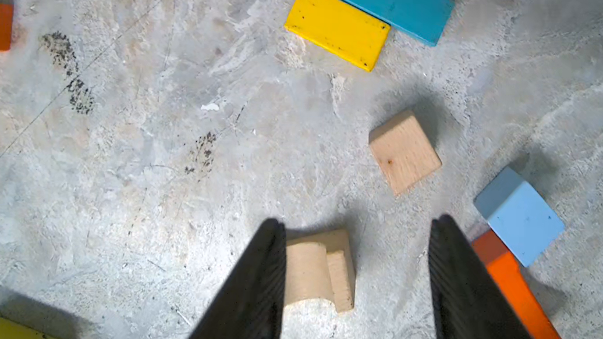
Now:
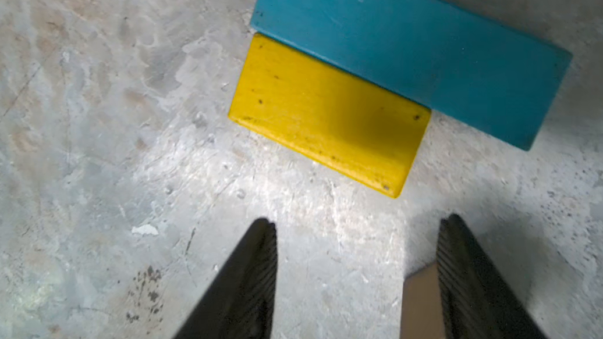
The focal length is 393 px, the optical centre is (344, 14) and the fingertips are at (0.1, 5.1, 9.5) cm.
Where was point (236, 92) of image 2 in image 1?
[290, 12]
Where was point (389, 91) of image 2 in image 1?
[370, 14]
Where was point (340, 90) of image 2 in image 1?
[346, 12]
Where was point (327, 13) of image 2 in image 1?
out of view
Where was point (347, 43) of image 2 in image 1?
out of view
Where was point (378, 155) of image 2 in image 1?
[362, 46]
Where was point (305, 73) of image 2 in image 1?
[328, 3]
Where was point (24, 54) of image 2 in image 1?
out of view
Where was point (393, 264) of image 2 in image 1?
[364, 124]
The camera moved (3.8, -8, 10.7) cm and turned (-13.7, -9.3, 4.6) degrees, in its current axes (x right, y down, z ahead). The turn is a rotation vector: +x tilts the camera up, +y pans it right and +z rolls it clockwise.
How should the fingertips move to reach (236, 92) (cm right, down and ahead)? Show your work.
Same point in image 1: (290, 12)
Lens distortion: small
With the camera's turn undone = (290, 12) rotated by (13.7, 9.3, -4.6) degrees = (350, -82)
Disparity in y = -82 - 92 = -174 px
Pixels from centre = -82 - 14 = -96 px
Depth = (focal length * move down - pixels from centre * move ahead) / disparity = (393 * (-8) - (-96) * 10.7) / (-174) = (-3144 - (-1027.2)) / (-174) = -2116.8 / (-174) = 12.2 cm
Right of the camera ≈ -3.3 cm
Down from the camera ≈ 2.2 cm
From the fingertips = (right, down, depth) - fingertips = (-3.3, 2.2, 12.2) - (0.1, 5.1, 9.5) = (-3.4, -2.9, 2.7) cm
Is that point where the fingertips would close? no
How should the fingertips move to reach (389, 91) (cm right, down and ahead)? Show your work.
Same point in image 1: (370, 14)
Lens distortion: small
With the camera's turn undone = (370, 14) rotated by (13.7, 9.3, -4.6) degrees = (433, -88)
Disparity in y = -88 - 91 = -179 px
Pixels from centre = -88 - 14 = -102 px
Depth = (focal length * move down - pixels from centre * move ahead) / disparity = (393 * (-8) - (-102) * 10.7) / (-179) = (-3144 - (-1091.4)) / (-179) = -2052.6 / (-179) = 11.5 cm
Right of the camera ≈ 1.3 cm
Down from the camera ≈ 2.1 cm
From the fingertips = (right, down, depth) - fingertips = (1.3, 2.1, 11.5) - (0.1, 5.1, 9.5) = (1.2, -3.0, 2.0) cm
Is that point where the fingertips would close? no
